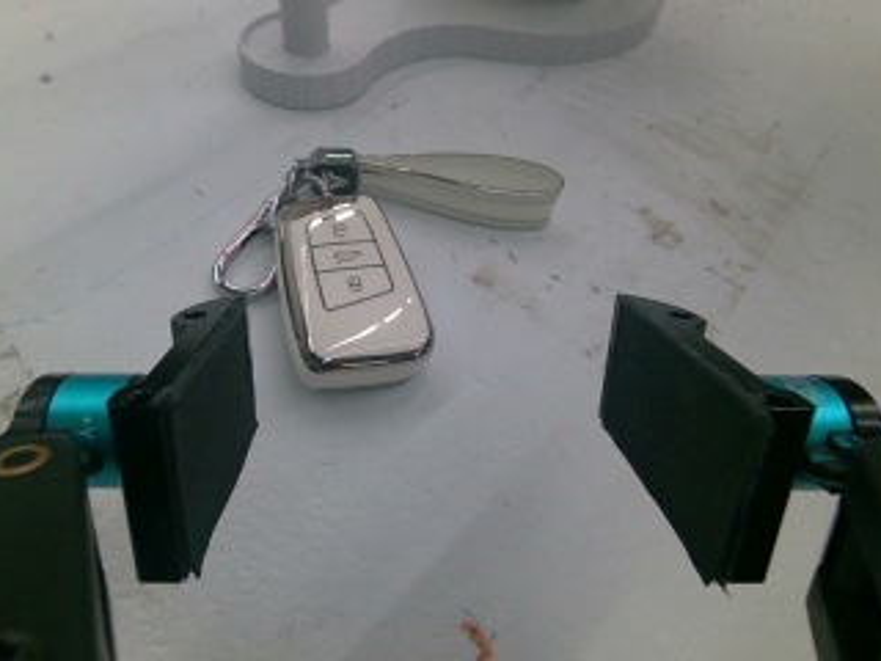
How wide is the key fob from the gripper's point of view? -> 0.039 m
